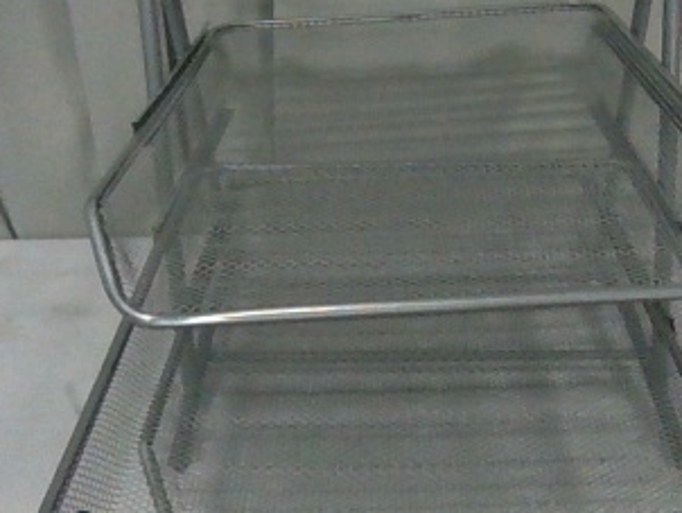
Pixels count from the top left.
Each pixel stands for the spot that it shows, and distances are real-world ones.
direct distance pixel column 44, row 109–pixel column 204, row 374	260 millimetres.
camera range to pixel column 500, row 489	468 millimetres.
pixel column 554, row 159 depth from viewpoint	694 millimetres.
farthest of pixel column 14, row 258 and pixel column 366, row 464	Pixel column 14, row 258.
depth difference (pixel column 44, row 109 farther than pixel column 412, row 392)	142 millimetres.
